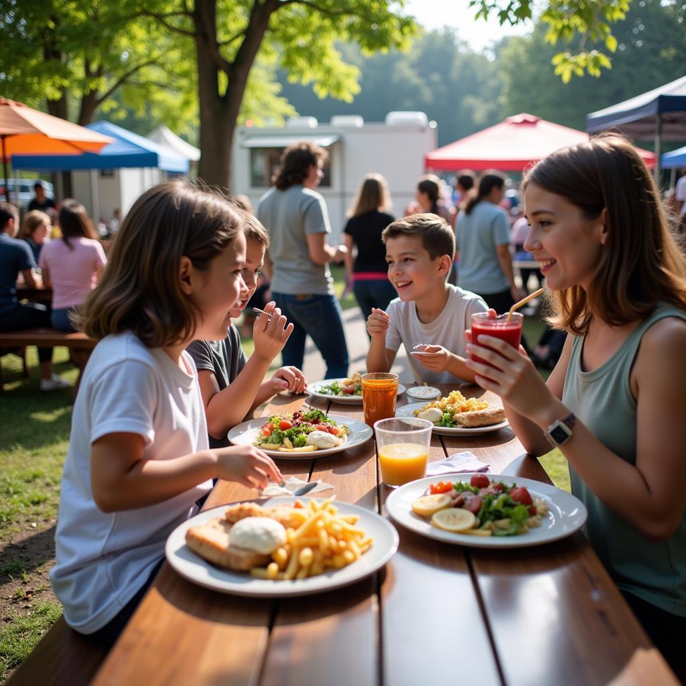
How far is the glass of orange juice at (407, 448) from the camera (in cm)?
212.5
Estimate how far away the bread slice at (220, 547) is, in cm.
156.5
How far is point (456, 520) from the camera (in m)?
1.739
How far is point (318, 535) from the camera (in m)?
1.550
